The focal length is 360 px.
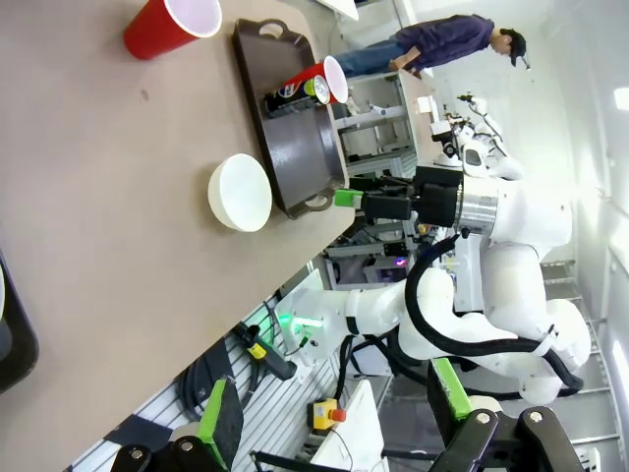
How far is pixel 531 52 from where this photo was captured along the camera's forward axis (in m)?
3.24

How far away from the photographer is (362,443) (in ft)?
3.64

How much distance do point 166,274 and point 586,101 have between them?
4.29 metres

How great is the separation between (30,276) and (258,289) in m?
0.45

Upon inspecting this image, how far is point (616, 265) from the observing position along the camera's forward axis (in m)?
2.71

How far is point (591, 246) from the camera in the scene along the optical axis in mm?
3255

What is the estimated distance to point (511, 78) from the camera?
11.369 ft

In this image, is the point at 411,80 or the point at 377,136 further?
the point at 377,136

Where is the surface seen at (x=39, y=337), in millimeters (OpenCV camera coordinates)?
(-278, 98, 289)

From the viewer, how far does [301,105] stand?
0.64m

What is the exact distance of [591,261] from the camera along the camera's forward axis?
328.0 cm

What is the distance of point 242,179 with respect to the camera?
54.7 centimetres

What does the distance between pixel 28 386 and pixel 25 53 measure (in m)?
0.36

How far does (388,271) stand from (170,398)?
8.143 ft

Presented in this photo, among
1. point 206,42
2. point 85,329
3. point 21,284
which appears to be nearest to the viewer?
point 21,284

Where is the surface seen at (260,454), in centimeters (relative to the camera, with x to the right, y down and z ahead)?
(-8.8, 40.3, 59.7)

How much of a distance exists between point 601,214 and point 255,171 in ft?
13.33

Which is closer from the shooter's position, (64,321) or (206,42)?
(64,321)

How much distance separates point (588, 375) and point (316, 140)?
3.60 m

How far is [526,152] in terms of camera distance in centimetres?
370.2

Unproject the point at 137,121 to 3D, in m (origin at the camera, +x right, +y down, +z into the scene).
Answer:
(-0.233, -0.167, 0.431)

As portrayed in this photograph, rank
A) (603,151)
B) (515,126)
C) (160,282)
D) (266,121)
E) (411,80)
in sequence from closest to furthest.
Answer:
(160,282) → (266,121) → (411,80) → (603,151) → (515,126)

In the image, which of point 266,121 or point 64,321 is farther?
point 266,121
